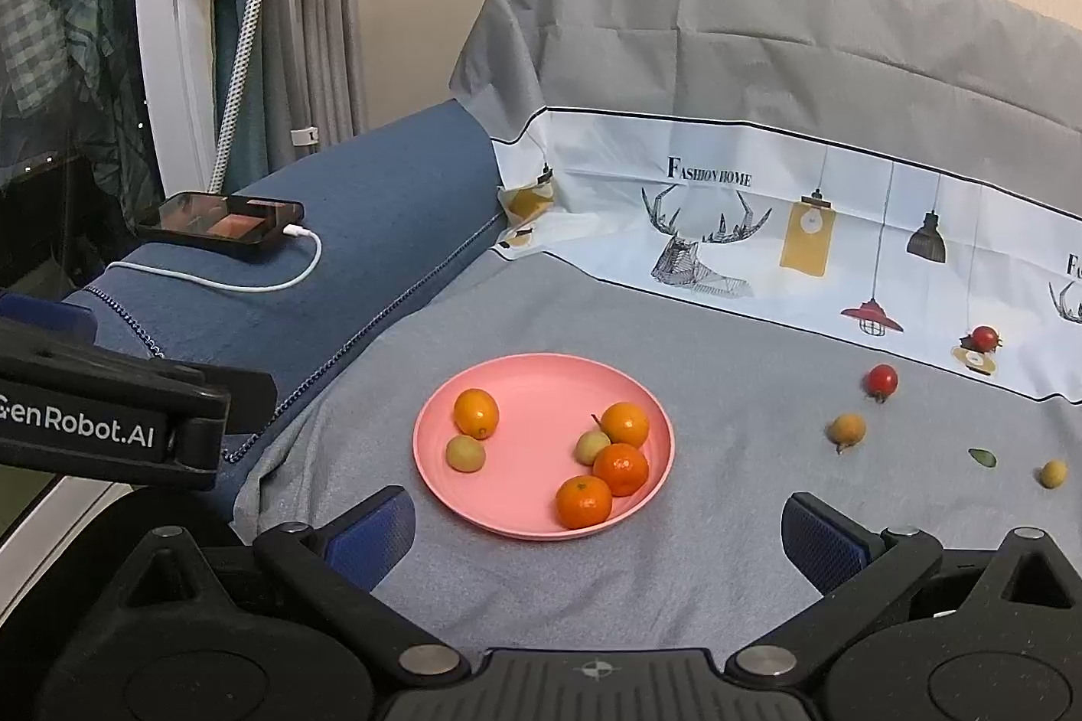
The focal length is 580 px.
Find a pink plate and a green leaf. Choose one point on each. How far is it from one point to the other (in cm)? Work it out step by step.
Pink plate: at (526, 399), depth ≈ 48.9 cm
Green leaf: at (984, 458), depth ≈ 45.1 cm
Gap in the image plane ≈ 43.2 cm
Depth gap = 48.9 - 45.1 = 3.8 cm
Distance = sqrt(gap in the image plane^2 + depth gap^2) = sqrt(43.2^2 + 3.8^2) = 43.4 cm
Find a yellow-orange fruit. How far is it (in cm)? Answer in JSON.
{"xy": [846, 429], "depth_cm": 46.5}
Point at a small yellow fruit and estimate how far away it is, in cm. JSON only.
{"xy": [1054, 471], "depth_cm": 41.3}
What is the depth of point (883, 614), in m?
0.065
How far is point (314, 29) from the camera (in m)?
0.852
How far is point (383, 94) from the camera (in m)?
1.056
